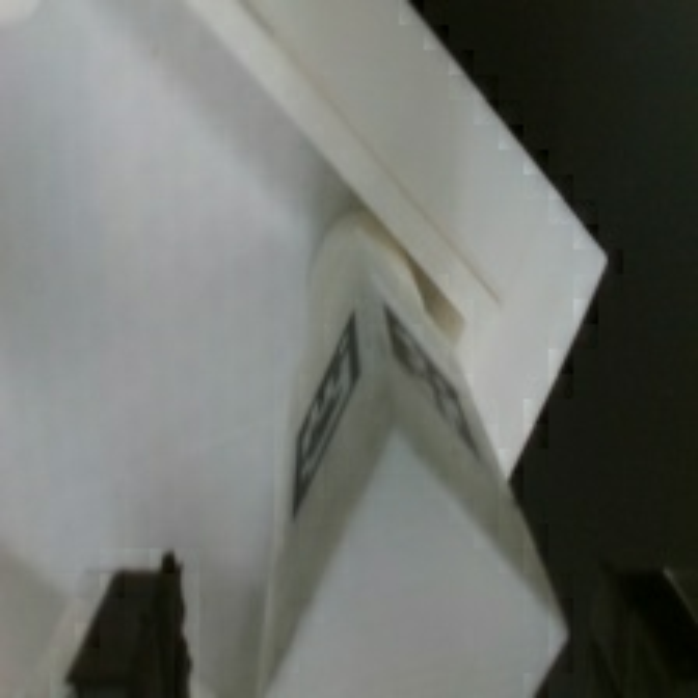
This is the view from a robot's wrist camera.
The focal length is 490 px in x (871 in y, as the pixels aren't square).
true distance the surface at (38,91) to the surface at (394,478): 5.1 inches
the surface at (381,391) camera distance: 2.8 inches
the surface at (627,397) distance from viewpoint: 6.7 inches
